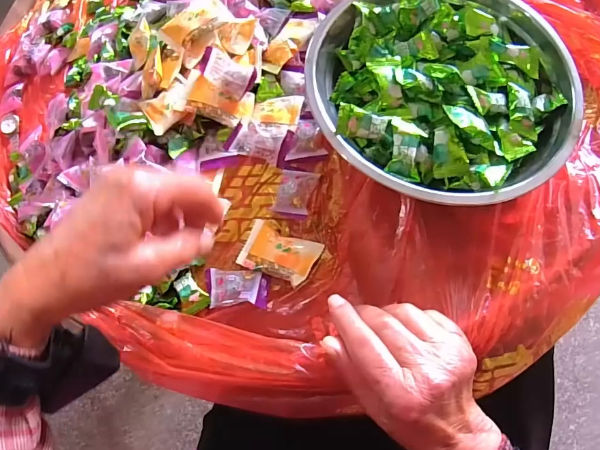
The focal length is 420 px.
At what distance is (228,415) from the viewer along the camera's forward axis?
42.4cm

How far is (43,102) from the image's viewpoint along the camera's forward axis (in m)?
0.43

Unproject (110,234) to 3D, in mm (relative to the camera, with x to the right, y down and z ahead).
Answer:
(-94, 3, 194)

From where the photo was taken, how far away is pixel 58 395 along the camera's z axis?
0.696 ft

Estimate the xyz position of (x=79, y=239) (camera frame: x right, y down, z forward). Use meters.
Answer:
(-0.109, 0.004, 0.188)

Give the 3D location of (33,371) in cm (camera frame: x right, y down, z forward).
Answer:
(-14.1, 7.3, 17.8)

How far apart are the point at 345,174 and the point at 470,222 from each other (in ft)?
0.35

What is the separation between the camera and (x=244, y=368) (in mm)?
272

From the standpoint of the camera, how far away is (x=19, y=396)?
18.4 centimetres

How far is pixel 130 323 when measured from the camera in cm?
29.6

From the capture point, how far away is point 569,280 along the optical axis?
0.830 feet

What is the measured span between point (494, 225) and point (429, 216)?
0.166 ft

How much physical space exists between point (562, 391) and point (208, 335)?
33.80 inches

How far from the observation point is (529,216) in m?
0.28

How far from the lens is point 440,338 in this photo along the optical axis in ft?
0.79
